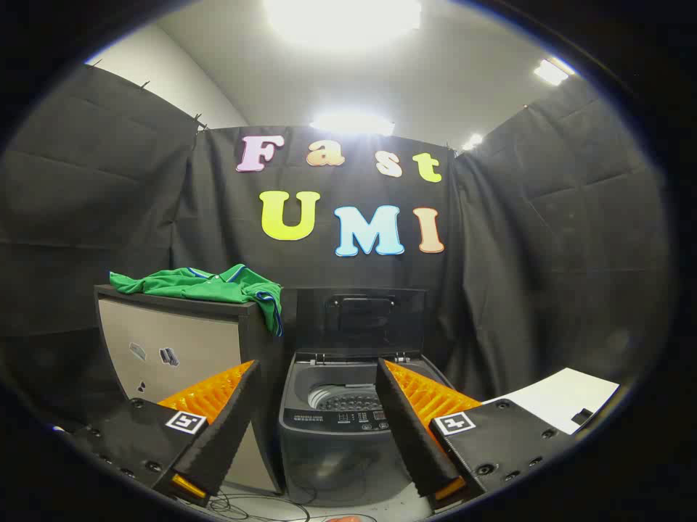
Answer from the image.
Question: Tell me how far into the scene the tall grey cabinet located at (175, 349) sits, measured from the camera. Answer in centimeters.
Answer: About 29.1 centimeters

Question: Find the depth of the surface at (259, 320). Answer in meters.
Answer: About 0.358 meters

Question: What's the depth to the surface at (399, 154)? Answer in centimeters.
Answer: About 137.3 centimeters

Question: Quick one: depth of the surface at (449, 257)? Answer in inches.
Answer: About 50.8 inches

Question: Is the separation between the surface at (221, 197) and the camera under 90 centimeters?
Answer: No

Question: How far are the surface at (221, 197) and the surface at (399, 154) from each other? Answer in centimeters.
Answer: About 111.9 centimeters

